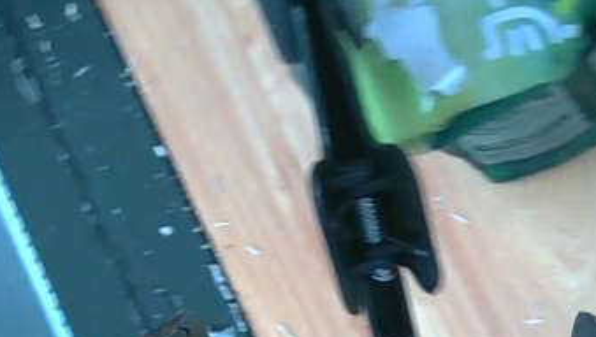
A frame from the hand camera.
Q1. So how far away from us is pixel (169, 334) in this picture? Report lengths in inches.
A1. 5.3 in

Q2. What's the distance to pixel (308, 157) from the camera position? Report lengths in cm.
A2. 38.5 cm

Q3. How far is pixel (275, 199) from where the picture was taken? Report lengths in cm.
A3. 39.7 cm

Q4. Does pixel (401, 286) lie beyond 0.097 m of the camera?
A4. yes

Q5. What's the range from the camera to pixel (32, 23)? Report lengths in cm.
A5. 47.3 cm

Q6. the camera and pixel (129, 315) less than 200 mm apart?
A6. no

